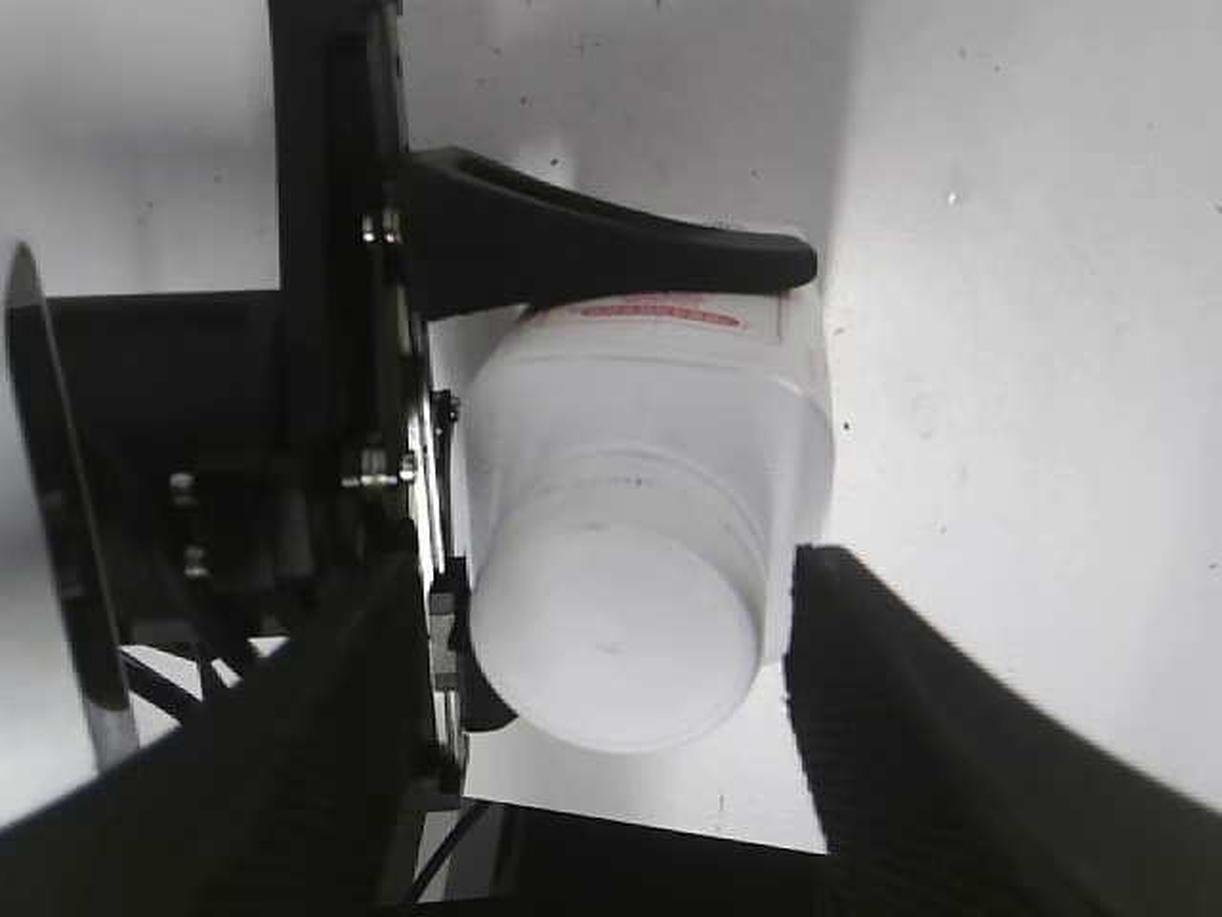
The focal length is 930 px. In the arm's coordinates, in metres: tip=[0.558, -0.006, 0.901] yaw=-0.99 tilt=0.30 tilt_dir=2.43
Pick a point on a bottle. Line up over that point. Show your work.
Bottle: at (646, 434)
Spot straight below the gripper: (606, 620)
Error right in the picture ≈ 0.001 m
Error up in the picture ≈ 0.018 m
Picture right, in the arm's axes = (cos(yaw), sin(yaw)) = (cos(-0.99), sin(-0.99)) = (0.549, -0.836)
Picture up, in the arm's axes = (-sin(yaw), cos(yaw)) = (0.836, 0.549)
Move = error right × picture right + error up × picture up = 0.001 × (0.549, -0.836) + 0.018 × (0.836, 0.549) = (0.016, 0.009) m
Goal = tip + move = (0.558, -0.006) + (0.016, 0.009) = (0.574, 0.003) m
Distance to move = √(0.016² + 0.009²) = 0.018 m
Lined up before moving (within 0.02 m)? 0.018 < 0.02, so yes
